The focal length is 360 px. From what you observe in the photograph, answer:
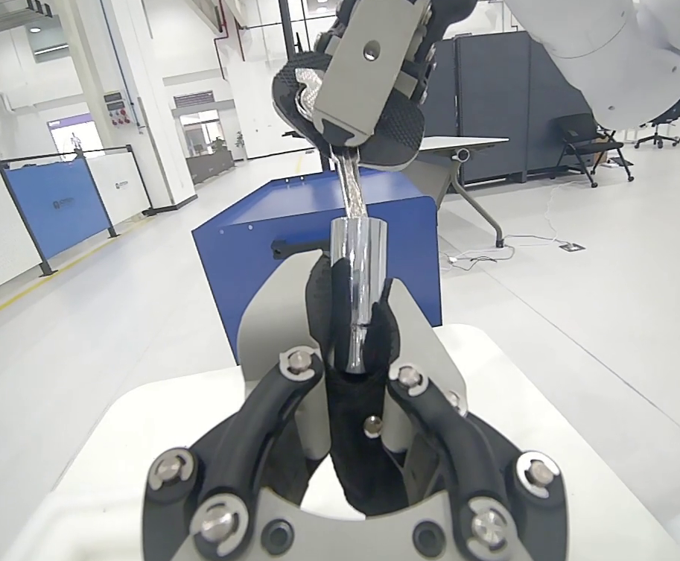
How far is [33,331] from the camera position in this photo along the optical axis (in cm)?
253.2

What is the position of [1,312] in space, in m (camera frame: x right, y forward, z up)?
(-2.918, 3.018, -0.273)

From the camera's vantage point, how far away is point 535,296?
186.4 centimetres

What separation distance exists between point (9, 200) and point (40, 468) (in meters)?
3.311

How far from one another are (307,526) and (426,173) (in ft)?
8.457

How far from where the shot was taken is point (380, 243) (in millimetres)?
122

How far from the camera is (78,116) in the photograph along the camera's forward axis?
534.8 centimetres

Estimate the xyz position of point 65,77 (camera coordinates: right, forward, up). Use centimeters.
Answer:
(-400.9, 514.2, 297.2)

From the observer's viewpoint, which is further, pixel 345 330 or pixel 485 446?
pixel 345 330

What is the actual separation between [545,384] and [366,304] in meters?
1.458

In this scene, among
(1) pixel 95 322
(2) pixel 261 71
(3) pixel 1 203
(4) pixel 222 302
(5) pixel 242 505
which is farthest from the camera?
(2) pixel 261 71

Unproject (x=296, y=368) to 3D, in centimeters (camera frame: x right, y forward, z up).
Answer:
(-1.1, 8.8, -2.2)

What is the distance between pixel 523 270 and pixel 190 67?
7.149 m

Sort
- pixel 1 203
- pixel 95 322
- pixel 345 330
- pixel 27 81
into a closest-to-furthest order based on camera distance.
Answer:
pixel 345 330 < pixel 95 322 < pixel 1 203 < pixel 27 81

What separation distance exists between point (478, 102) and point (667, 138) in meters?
3.717

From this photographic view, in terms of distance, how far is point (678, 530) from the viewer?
47.2 centimetres

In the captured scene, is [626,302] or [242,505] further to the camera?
[626,302]

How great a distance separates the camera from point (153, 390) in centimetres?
57.2

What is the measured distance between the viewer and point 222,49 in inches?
264.21

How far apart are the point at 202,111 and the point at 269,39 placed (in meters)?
1.852

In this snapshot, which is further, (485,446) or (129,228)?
(129,228)

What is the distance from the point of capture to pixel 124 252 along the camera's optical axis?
4.192m

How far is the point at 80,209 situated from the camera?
436.8 cm
